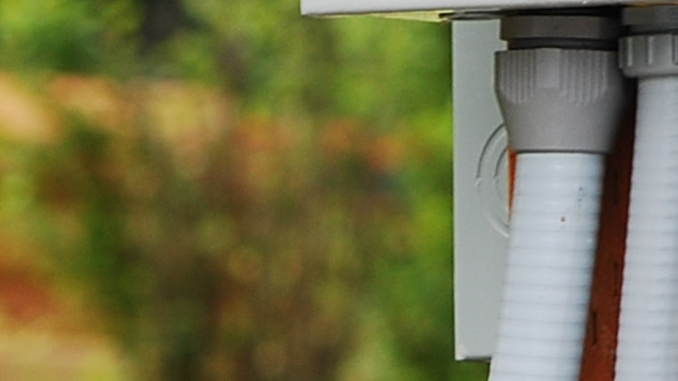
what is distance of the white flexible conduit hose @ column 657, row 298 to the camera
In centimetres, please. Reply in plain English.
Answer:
It's about 113.1 cm away.
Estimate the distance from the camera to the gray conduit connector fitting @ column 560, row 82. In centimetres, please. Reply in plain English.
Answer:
Estimated at 115.3 cm.
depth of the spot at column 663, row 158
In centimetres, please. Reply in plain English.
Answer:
Roughly 113.6 cm.
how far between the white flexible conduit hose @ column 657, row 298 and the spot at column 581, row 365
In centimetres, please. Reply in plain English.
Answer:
Close to 5.1 cm.
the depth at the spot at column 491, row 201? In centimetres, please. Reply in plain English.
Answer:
Close to 126.6 cm.
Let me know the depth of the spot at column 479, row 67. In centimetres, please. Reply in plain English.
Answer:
126.1 cm or so.
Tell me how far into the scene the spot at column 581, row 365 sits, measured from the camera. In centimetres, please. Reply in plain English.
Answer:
The spot at column 581, row 365 sits about 116.4 cm away.
